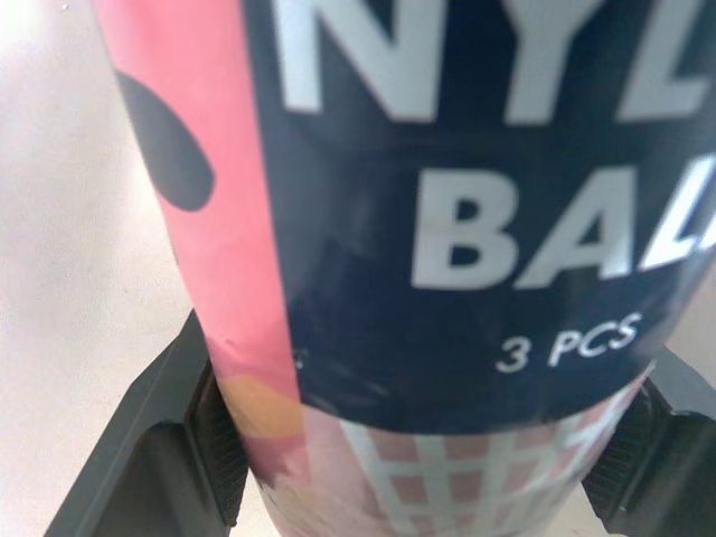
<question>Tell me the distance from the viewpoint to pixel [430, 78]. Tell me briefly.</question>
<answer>Seen from the camera, pixel [430, 78] lies at a depth of 3.6 centimetres.</answer>
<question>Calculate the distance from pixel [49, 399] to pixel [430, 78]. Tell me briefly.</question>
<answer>Pixel [430, 78] lies at a distance from pixel [49, 399] of about 11.8 centimetres.</answer>
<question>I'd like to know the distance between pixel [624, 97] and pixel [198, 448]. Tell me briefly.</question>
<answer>The estimated distance from pixel [198, 448] to pixel [624, 97] is 6.3 centimetres.</answer>
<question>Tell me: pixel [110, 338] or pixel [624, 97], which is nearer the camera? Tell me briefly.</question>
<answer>Measured from the camera, the closer of pixel [110, 338] and pixel [624, 97] is pixel [624, 97].</answer>
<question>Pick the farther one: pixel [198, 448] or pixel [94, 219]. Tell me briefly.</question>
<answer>Seen from the camera, of pixel [198, 448] and pixel [94, 219] the further one is pixel [94, 219].</answer>
